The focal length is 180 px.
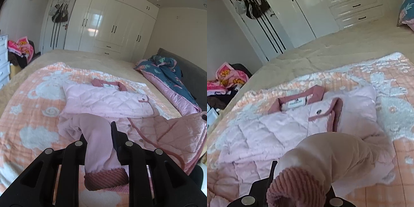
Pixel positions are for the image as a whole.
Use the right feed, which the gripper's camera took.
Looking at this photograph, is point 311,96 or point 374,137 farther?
point 311,96

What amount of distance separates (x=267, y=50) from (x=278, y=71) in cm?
243.6

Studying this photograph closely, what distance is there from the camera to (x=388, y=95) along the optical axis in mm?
504

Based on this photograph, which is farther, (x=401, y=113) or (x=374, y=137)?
(x=401, y=113)

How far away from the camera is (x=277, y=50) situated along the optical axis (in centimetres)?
343.7

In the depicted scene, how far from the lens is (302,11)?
2.437m

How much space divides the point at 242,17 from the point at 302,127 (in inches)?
136.99

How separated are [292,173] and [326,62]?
97.4 centimetres

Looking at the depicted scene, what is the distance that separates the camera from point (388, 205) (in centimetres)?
24.2

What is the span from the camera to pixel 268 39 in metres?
3.329

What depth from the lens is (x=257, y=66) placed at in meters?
3.481

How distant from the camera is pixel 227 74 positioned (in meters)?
2.307

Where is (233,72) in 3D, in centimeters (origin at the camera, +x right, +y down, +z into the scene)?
(-108.6, -47.2, 231.9)

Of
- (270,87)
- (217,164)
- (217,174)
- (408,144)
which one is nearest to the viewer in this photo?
(408,144)

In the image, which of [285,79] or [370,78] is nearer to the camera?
[370,78]

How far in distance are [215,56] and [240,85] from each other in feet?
2.582

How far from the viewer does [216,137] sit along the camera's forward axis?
2.573 feet

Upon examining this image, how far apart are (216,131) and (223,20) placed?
287.1 cm

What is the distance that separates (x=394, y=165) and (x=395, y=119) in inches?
5.53

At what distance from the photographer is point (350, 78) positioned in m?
0.671

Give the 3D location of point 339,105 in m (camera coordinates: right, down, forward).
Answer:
(0.077, 0.003, 0.459)

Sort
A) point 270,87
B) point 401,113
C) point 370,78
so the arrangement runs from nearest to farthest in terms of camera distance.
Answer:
point 401,113 → point 370,78 → point 270,87

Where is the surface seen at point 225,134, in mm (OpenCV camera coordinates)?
(-416, 143, 780)
